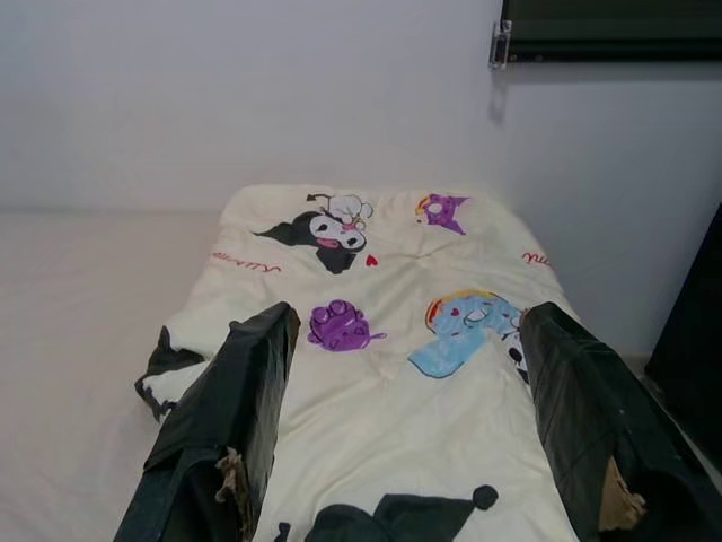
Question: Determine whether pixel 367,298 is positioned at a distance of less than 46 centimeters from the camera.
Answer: No

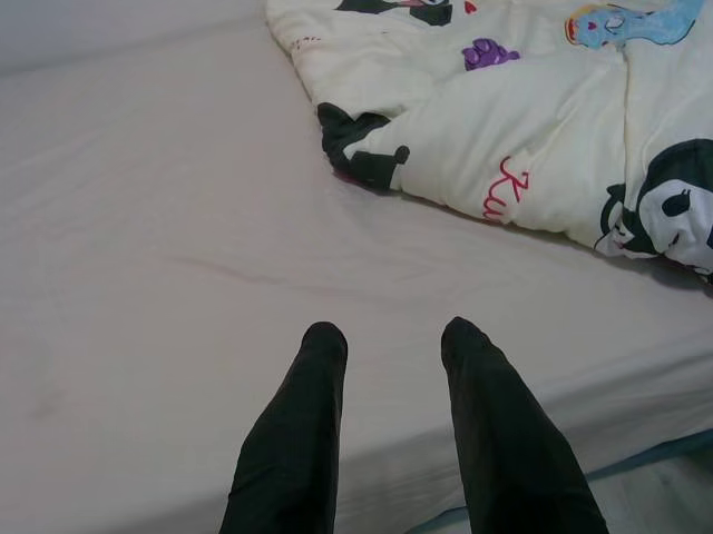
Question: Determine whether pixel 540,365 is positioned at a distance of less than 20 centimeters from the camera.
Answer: No

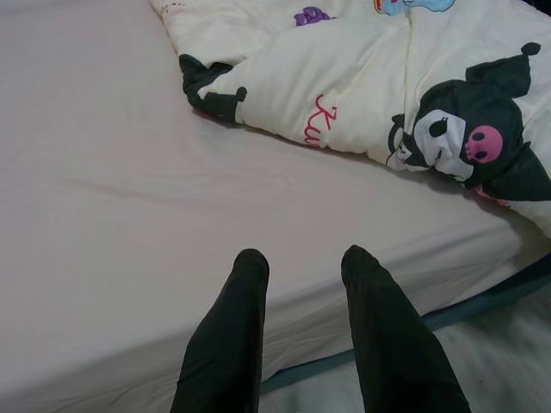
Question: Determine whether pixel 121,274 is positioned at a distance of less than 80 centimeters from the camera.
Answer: Yes

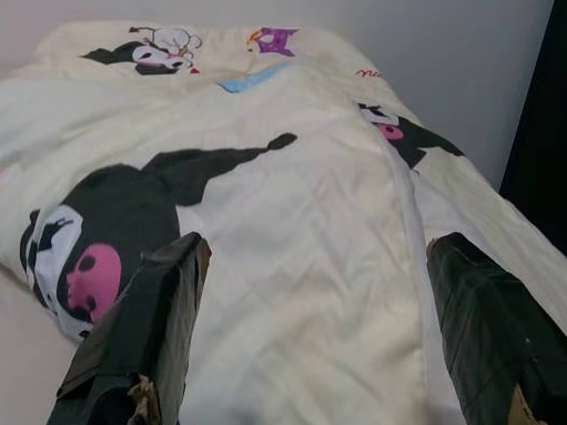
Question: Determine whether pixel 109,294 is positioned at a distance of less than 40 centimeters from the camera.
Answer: Yes

